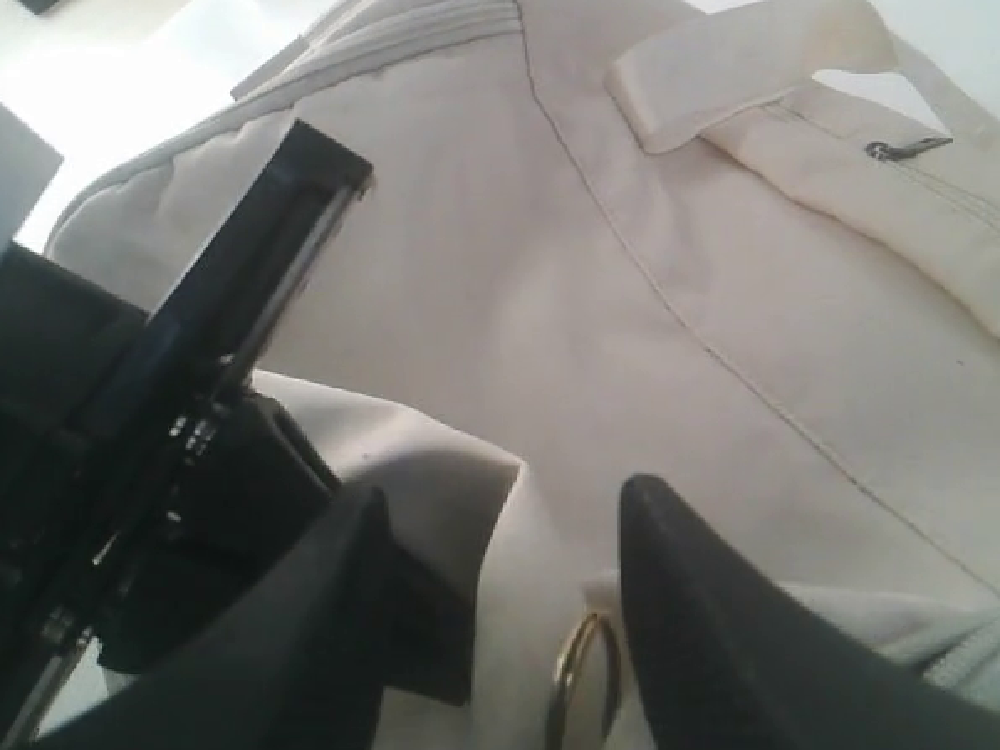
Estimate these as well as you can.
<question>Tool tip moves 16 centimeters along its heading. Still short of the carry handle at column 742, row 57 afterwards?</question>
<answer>yes</answer>
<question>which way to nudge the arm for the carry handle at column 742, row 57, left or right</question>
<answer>right</answer>
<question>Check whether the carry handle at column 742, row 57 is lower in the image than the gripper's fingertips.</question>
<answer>no</answer>
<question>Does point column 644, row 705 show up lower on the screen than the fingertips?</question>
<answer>yes</answer>
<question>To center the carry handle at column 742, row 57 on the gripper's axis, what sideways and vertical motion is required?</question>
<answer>right 10.5 centimeters and up 5.6 centimeters</answer>
